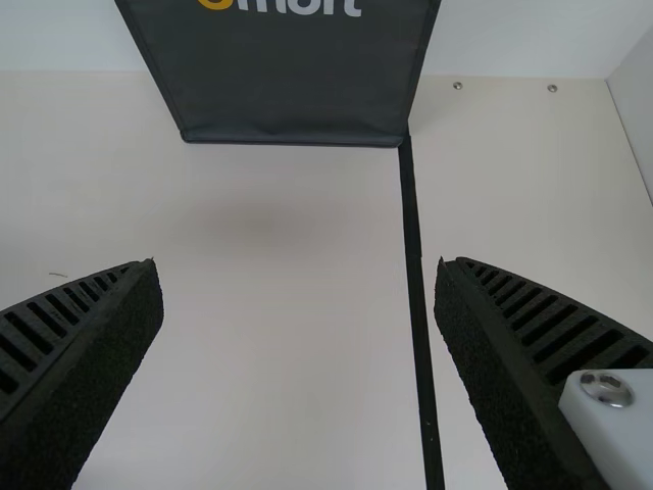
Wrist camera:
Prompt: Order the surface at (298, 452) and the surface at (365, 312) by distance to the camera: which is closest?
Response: The surface at (298, 452)

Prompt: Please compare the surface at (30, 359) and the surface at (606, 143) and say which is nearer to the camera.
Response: The surface at (30, 359)

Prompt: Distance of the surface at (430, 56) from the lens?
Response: 56.5 cm

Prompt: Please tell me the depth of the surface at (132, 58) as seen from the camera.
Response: 56.9 cm

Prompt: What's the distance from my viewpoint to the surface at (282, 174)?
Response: 51.5 cm

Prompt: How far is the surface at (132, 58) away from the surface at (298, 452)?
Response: 56.2 cm

